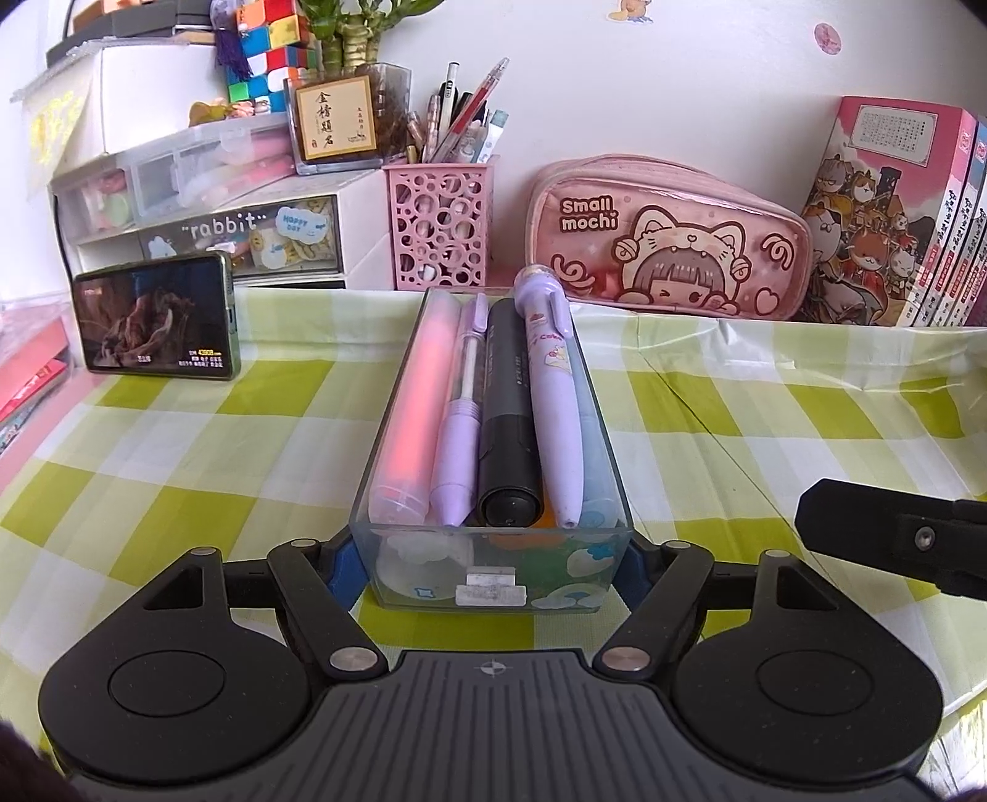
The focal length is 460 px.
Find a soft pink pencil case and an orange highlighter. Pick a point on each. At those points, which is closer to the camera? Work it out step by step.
Soft pink pencil case: pixel (635, 232), depth ~ 27.9 cm
Orange highlighter: pixel (402, 474), depth ~ 12.9 cm
Comparison: 12.9 < 27.9
Answer: orange highlighter
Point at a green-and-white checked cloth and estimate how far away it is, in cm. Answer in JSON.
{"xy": [725, 416], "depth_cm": 22.6}
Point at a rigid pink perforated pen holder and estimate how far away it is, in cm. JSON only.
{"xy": [440, 204], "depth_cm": 30.3}
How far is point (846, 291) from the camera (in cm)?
27.1
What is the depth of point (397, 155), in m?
0.301
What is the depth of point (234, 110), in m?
0.212
